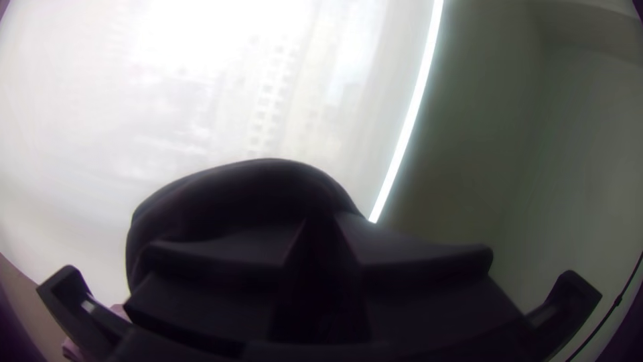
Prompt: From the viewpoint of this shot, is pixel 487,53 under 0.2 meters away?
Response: no

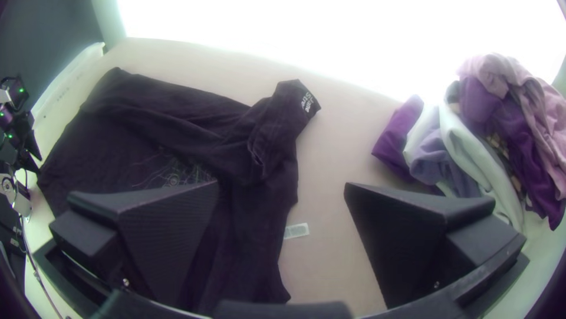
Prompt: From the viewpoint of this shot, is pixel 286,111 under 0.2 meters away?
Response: no

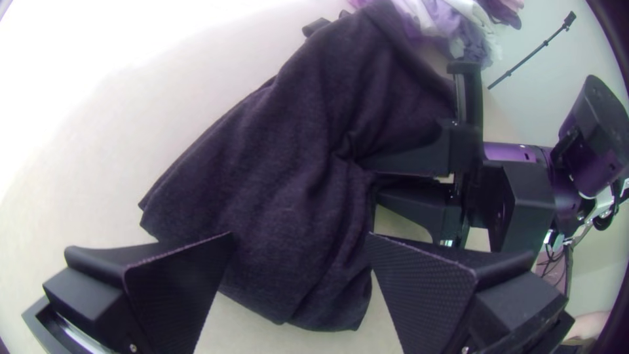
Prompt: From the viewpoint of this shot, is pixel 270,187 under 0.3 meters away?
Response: yes

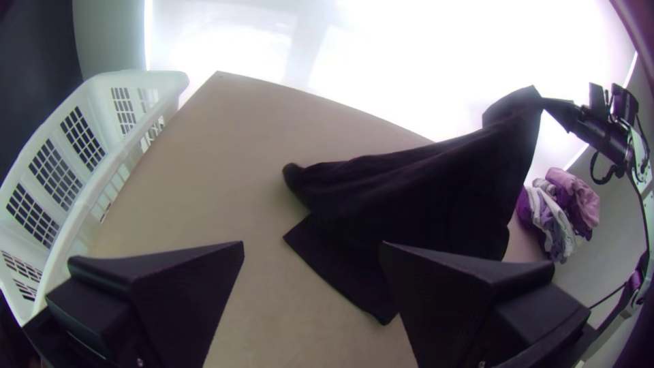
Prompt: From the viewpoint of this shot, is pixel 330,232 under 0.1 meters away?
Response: no

